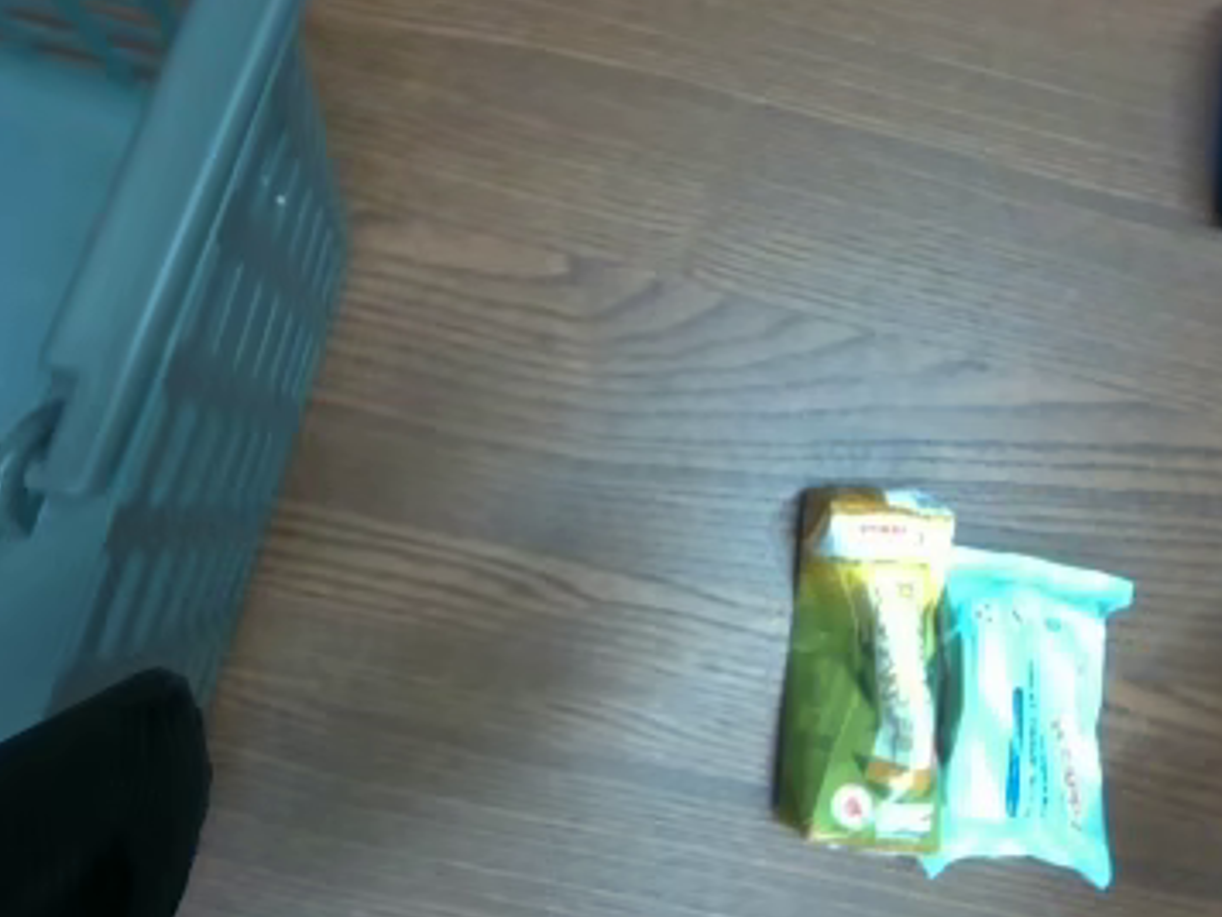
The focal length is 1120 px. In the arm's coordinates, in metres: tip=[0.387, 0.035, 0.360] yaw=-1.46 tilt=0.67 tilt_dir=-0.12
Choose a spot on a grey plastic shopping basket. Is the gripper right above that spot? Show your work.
Grey plastic shopping basket: at (5, 238)
Spot straight below the gripper: (596, 595)
Offset right in the picture ≈ -0.231 m
Offset up in the picture ≈ 0.130 m
Picture right, in the arm's axes = (cos(yaw), sin(yaw)) = (cos(-1.46), sin(-1.46)) = (0.111, -0.994)
Picture up, in the arm's axes = (-sin(yaw), cos(yaw)) = (0.994, 0.111)
Move = offset right × picture right + offset up × picture up = -0.231 × (0.111, -0.994) + 0.130 × (0.994, 0.111) = (0.104, 0.244) m
Goal = tip + move = (0.387, 0.035) + (0.104, 0.244) = (0.491, 0.279) m
Length of the move = √(0.104² + 0.244²) = 0.265 m
Lined up (within 0.02 m)? 0.265 ≥ 0.02, so no
